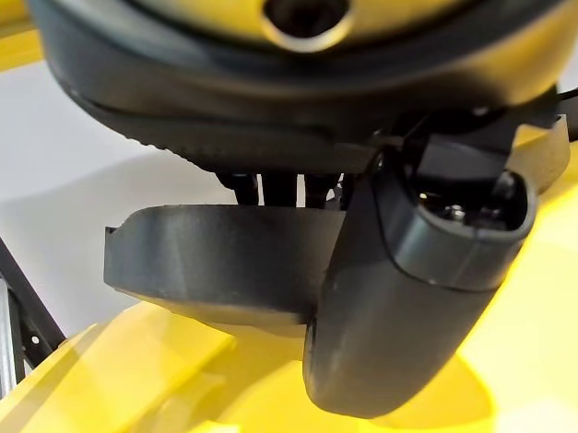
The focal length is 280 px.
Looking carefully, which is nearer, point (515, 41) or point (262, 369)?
point (515, 41)

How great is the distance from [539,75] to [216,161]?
0.076 metres

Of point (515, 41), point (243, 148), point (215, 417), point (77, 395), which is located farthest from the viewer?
point (77, 395)

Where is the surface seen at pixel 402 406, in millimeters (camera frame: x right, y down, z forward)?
(37, 62, 86)

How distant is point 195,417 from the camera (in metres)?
0.112

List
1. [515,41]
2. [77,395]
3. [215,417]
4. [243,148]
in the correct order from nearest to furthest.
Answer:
[515,41] < [243,148] < [215,417] < [77,395]

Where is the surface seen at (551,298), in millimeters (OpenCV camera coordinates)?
(105, 33, 103)

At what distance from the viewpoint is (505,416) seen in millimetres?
75

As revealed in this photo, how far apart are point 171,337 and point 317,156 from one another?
144 mm

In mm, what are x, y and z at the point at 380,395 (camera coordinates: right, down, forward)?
(27, 53, 79)

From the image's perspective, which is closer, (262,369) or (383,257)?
(383,257)

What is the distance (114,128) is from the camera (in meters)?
0.065

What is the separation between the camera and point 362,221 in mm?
65

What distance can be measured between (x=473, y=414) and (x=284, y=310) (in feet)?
0.218

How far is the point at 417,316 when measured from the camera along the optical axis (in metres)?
0.063

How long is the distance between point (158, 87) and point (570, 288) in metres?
0.157

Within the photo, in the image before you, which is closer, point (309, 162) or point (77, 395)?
point (309, 162)

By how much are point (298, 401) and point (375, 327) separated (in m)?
0.058

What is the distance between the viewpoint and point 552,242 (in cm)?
13.1

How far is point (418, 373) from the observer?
72 millimetres

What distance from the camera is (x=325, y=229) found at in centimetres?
9.2

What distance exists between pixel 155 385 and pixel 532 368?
0.152 meters

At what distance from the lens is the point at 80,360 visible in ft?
0.561
